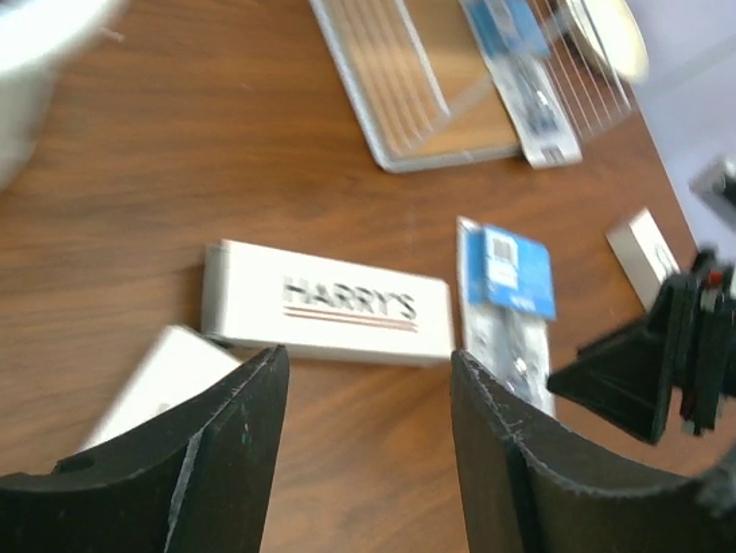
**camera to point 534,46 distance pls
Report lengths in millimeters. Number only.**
557

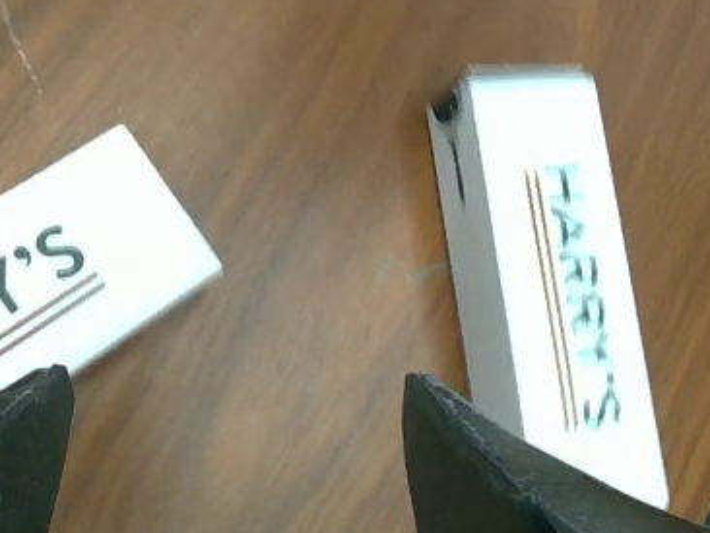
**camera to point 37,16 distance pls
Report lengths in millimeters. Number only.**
260

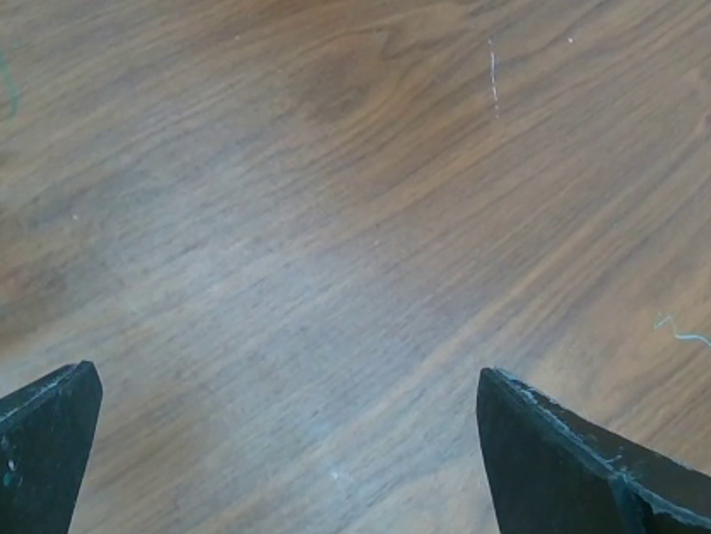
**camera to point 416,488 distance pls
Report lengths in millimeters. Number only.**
305

